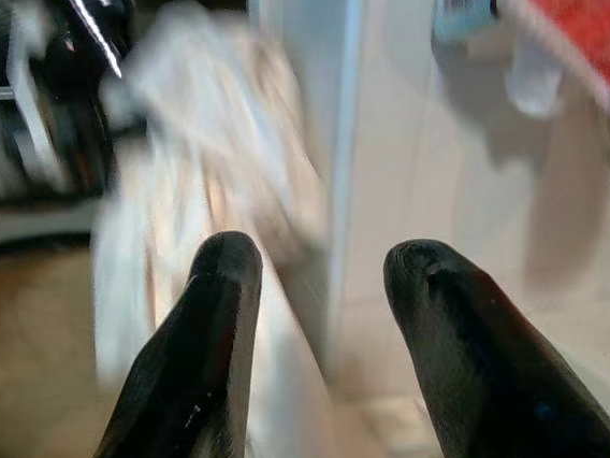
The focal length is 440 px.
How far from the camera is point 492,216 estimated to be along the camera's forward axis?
0.390 metres

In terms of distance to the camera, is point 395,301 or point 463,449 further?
point 395,301

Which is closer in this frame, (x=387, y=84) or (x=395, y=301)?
(x=395, y=301)

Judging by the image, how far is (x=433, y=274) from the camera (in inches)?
3.25

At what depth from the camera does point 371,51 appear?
303 mm

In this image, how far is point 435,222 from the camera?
375mm

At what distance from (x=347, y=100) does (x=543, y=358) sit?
27.4 centimetres

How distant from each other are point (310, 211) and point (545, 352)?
0.999 ft

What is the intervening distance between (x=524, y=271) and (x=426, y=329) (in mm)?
402

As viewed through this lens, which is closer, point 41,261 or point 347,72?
point 347,72

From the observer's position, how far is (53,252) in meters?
0.718

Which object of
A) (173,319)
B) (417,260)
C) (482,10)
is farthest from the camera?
(482,10)

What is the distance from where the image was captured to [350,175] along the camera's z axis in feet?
1.099

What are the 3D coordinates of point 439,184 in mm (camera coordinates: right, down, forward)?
(111, -37, 361)

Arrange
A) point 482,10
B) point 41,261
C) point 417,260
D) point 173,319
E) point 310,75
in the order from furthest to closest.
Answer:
point 41,261, point 310,75, point 482,10, point 417,260, point 173,319

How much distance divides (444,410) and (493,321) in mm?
19

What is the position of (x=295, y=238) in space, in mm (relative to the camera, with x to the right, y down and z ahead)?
(-9, 8, 384)

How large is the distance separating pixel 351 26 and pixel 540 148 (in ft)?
0.655

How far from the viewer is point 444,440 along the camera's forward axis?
0.253 feet

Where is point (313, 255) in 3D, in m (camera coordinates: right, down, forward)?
(0.006, 0.024, 0.390)

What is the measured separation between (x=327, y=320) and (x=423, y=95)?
20.4 centimetres

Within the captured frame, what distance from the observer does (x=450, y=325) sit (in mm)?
72

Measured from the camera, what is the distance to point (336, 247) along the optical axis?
1.172ft
